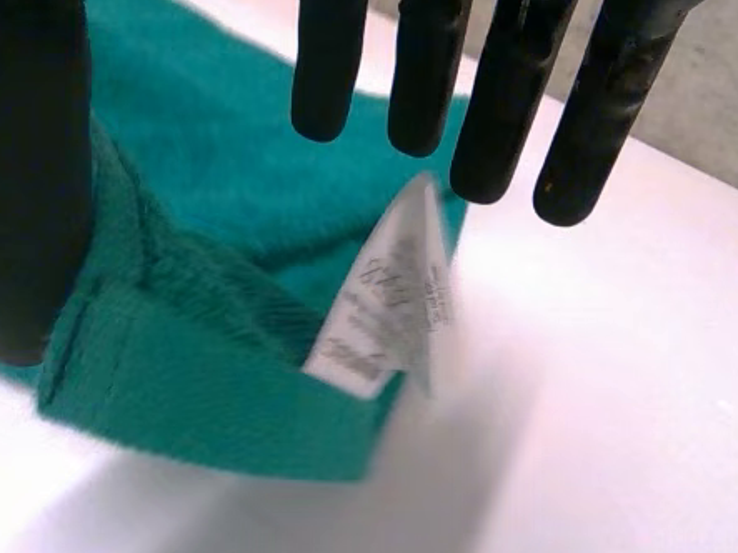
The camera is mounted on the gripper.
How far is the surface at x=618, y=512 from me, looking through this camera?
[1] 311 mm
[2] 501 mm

[1] 311 mm

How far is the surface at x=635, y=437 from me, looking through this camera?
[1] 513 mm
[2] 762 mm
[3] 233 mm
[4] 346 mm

[4] 346 mm

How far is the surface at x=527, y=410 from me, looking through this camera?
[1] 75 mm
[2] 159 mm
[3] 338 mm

[3] 338 mm

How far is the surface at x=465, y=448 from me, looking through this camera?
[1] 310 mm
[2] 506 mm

[1] 310 mm

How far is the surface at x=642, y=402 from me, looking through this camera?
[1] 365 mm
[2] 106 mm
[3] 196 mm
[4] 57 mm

[1] 365 mm

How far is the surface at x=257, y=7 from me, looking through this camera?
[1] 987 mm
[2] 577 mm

[2] 577 mm

